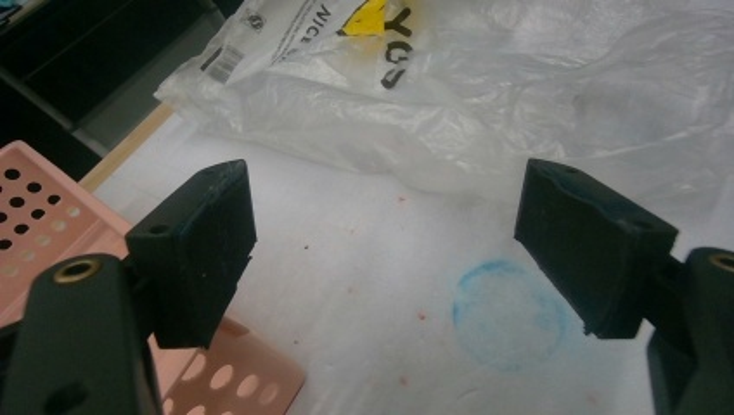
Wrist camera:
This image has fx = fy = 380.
what's the real distance the point at (x=542, y=194) to the point at (x=354, y=358)
I need it in centimeters. Round it.
12 cm.

In this picture, how far from the camera is the point at (x=542, y=194) in centimeters? Round it.
10 cm.

Can you measure the point at (x=269, y=239) to the point at (x=187, y=149) in centimeters? Round it.
17 cm.

How far back from the lens is the point at (x=187, y=149) in centimeters? Round it.
35 cm.

Does the point at (x=556, y=388) lie farther from the camera than the point at (x=269, y=239)? (Y/N)
N.

